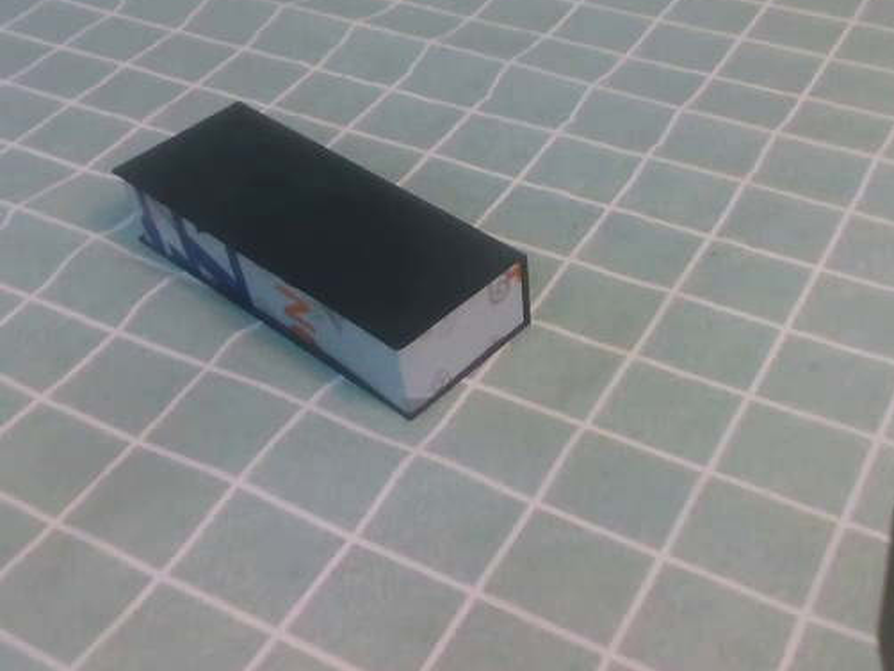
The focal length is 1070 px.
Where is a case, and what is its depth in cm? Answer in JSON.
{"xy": [310, 244], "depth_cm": 41.4}
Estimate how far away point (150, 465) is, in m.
0.386
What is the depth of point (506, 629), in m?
0.336
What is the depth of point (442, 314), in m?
0.384
